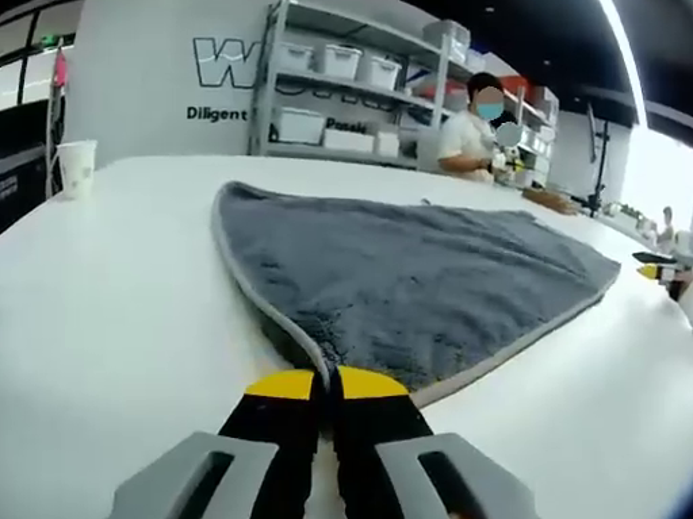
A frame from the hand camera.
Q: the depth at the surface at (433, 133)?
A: 154 centimeters from the camera.
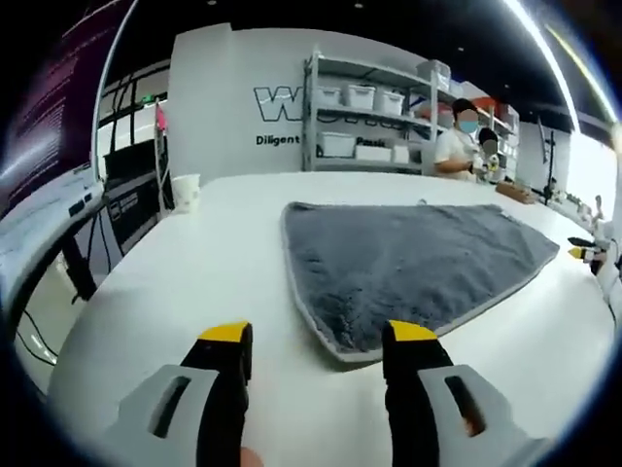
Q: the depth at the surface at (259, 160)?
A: 239 centimeters from the camera.
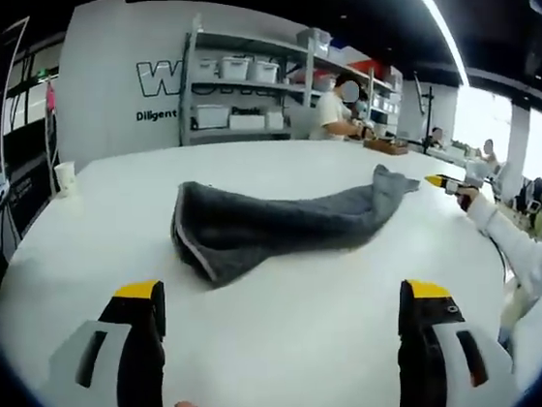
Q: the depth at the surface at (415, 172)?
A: 77 centimeters from the camera.
